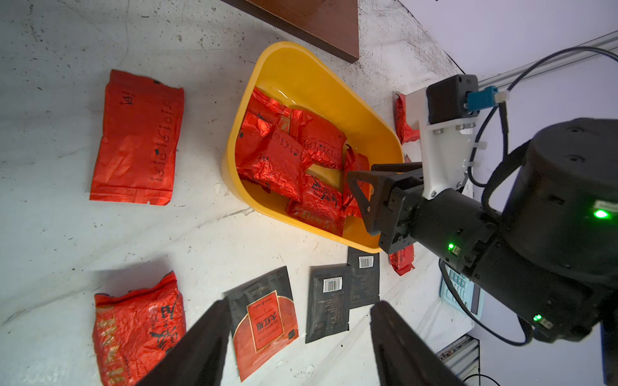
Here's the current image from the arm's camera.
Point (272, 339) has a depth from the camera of 25.2 cm.
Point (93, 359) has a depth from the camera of 16.9 cm.
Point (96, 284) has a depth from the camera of 17.2 cm.
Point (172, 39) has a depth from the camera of 20.9 cm.
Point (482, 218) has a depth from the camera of 17.2 cm.
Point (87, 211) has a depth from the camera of 17.0 cm.
